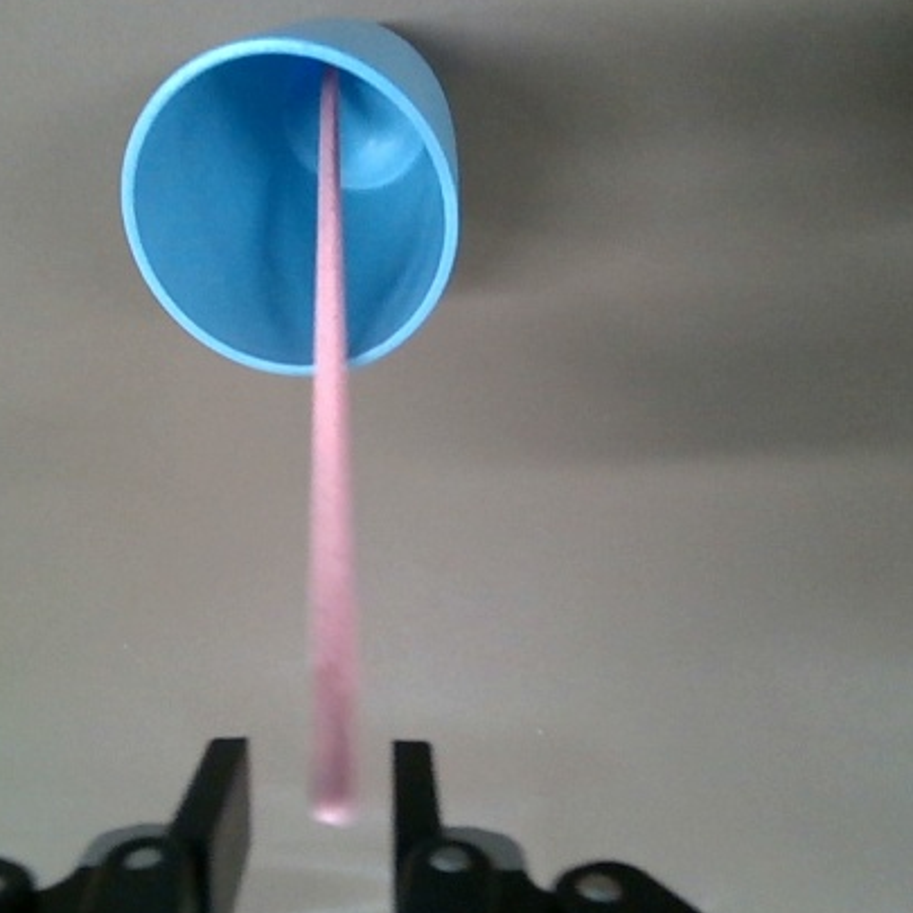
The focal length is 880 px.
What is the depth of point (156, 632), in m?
0.44
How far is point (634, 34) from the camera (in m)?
0.26
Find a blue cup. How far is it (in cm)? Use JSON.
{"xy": [219, 174], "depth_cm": 24.1}
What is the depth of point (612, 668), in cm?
41.6
